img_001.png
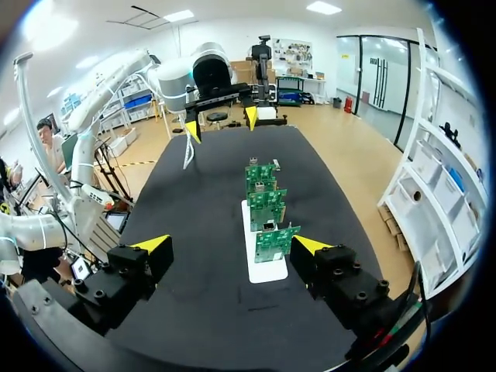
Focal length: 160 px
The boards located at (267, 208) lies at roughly 0.296 m from the camera.
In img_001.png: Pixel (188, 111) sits 0.284 m from the camera.
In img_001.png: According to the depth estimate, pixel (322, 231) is 0.353 m from the camera.
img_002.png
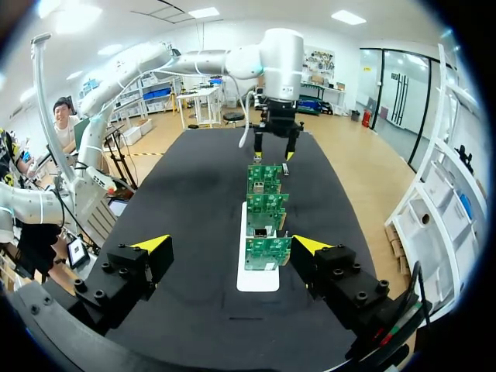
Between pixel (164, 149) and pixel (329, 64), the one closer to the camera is pixel (164, 149).
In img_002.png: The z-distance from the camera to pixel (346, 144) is 2.208 m.
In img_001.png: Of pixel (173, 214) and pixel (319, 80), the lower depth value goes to pixel (173, 214).
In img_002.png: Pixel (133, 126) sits 2.902 m from the camera.
